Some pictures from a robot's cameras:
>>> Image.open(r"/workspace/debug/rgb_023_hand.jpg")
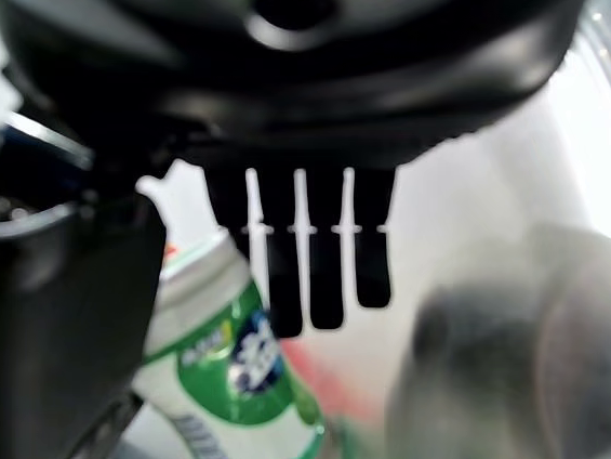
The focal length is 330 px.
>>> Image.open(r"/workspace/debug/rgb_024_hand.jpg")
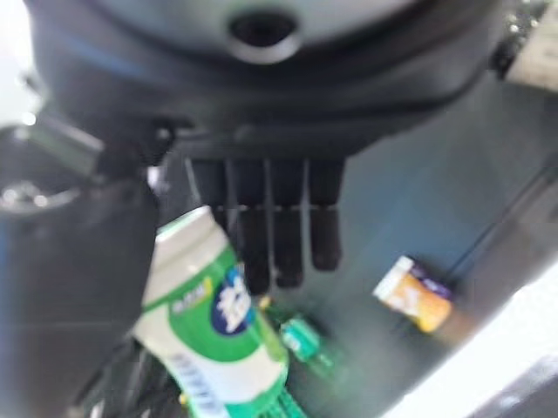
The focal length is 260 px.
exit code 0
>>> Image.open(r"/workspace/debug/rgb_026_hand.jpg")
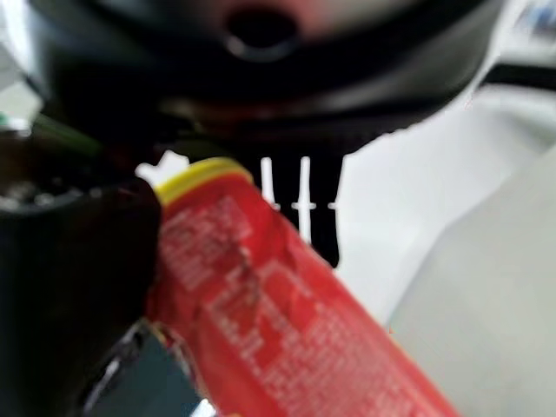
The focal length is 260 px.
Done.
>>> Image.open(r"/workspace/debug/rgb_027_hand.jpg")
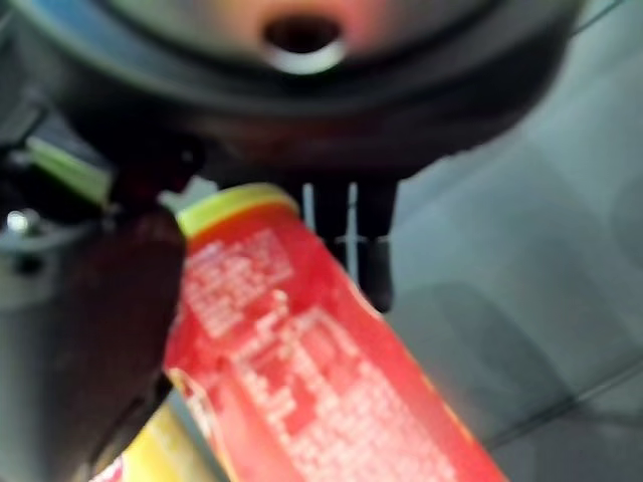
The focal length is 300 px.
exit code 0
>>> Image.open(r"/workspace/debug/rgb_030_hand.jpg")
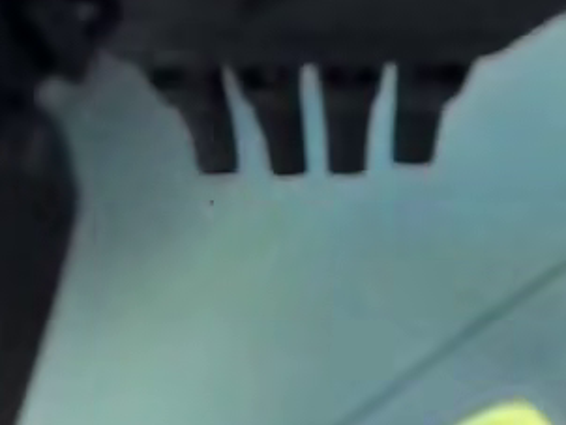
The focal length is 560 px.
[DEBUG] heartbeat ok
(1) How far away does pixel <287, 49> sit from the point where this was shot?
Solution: 70 mm, roughly.
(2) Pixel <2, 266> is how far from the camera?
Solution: Roughly 66 mm.
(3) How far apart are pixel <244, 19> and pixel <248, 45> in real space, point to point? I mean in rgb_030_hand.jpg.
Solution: That's roughly 6 mm.
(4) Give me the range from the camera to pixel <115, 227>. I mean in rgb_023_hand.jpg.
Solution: I'd estimate 63 mm.
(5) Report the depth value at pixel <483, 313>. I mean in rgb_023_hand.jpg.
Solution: It's 102 mm away.
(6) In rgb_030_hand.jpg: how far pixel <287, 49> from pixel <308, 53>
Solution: I get 3 mm.
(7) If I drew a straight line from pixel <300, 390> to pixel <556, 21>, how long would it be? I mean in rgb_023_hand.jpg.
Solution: The distance is about 103 mm.
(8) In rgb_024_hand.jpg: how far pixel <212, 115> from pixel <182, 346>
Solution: It's about 65 mm.
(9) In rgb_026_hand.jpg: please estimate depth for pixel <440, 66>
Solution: The depth is 65 mm.
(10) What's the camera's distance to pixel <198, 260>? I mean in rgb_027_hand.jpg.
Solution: It's about 85 mm away.
